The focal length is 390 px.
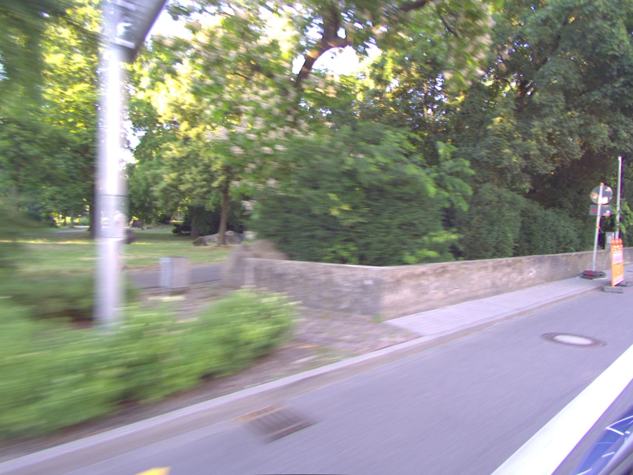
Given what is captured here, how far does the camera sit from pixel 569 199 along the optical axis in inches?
686

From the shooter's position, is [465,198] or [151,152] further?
[151,152]

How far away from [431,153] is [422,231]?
8.24 m

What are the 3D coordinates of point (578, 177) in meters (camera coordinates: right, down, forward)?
(11.78, -2.59, 18.02)

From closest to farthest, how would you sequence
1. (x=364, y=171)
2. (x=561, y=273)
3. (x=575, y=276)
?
(x=364, y=171) < (x=561, y=273) < (x=575, y=276)

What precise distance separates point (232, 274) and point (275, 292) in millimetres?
1632

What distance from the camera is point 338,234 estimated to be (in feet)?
25.3

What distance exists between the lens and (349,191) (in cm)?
784

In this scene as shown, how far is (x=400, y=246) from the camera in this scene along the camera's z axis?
7.98 metres

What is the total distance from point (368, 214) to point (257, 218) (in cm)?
225

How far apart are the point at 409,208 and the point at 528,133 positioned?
6.98 metres

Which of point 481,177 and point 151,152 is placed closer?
point 481,177

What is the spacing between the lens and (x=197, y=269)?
1138cm

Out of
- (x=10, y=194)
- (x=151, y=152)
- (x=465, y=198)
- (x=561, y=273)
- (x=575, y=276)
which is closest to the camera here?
(x=10, y=194)

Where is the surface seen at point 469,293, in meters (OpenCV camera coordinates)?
(3.05, 1.08, 7.97)

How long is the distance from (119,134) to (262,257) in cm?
328

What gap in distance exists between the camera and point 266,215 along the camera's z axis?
8.00 m

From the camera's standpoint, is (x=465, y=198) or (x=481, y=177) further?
(x=481, y=177)

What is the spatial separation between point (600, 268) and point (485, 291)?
7226mm

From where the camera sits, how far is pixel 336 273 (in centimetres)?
640

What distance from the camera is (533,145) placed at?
12027mm

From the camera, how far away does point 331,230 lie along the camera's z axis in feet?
25.4

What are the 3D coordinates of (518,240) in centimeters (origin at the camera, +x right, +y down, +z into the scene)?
(735, 9, 1459)
